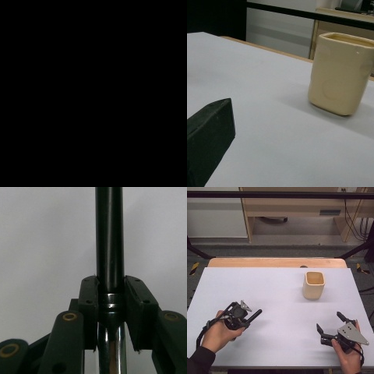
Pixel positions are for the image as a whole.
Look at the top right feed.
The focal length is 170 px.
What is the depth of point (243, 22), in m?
1.575
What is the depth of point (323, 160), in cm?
18.2
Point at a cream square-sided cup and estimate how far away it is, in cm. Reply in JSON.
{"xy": [343, 73], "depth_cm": 22.7}
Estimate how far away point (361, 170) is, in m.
0.177
